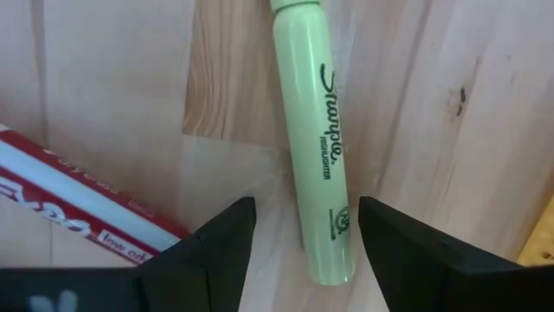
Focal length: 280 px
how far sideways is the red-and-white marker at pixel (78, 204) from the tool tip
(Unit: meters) 0.066 meters left
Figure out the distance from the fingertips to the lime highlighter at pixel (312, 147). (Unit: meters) approx. 0.034 meters
